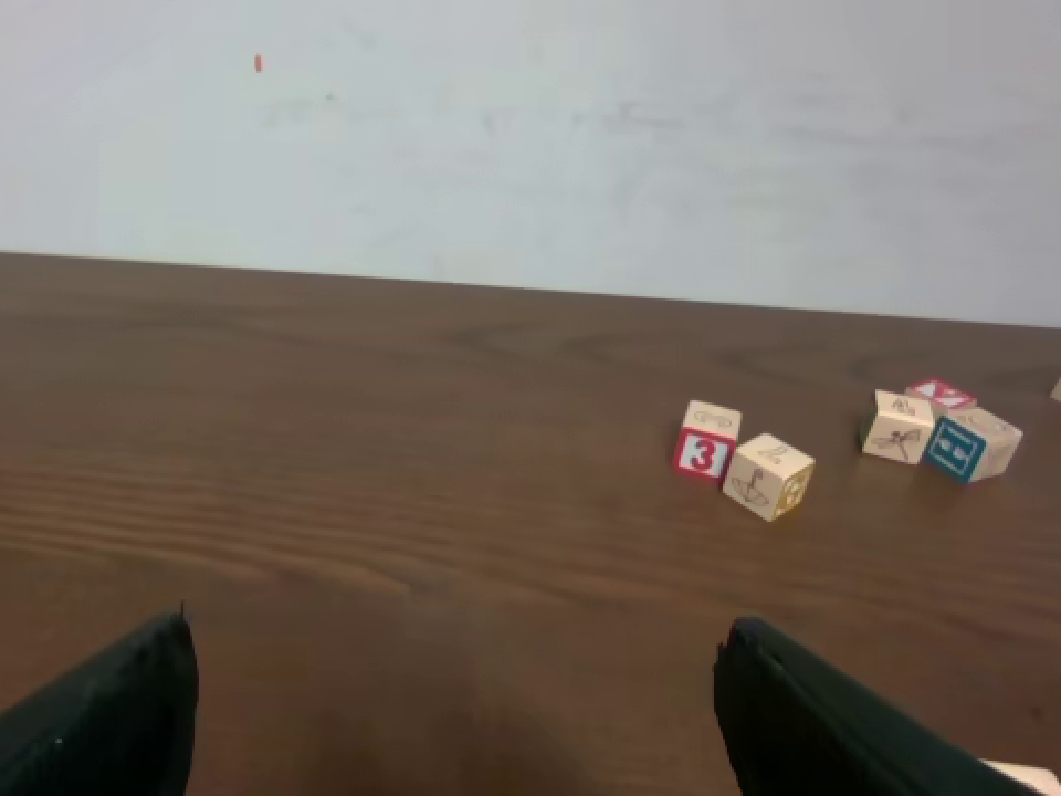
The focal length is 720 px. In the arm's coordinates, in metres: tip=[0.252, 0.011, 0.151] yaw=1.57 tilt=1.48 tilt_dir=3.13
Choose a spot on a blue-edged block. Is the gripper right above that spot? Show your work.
Blue-edged block: pixel (956, 445)
Where the gripper would land: below the picture
Offset right in the picture ≈ 0.289 m
Offset up in the picture ≈ 0.265 m
Picture right, in the arm's axes = (cos(yaw), sin(yaw)) = (cos(1.57), sin(1.57)) = (0.001, 1.000)
Picture up, in the arm's axes = (-sin(yaw), cos(yaw)) = (-1.000, 0.001)
Move = offset right × picture right + offset up × picture up = 0.289 × (0.001, 1.000) + 0.265 × (-1.000, 0.001) = (-0.265, 0.289) m
Goal = tip + move = (0.252, 0.011) + (-0.265, 0.289) = (-0.013, 0.300) m
Length of the move = √((-0.265)² + 0.289²) = 0.392 m
Lined up (within 0.02 m)? 0.392 ≥ 0.02, so no
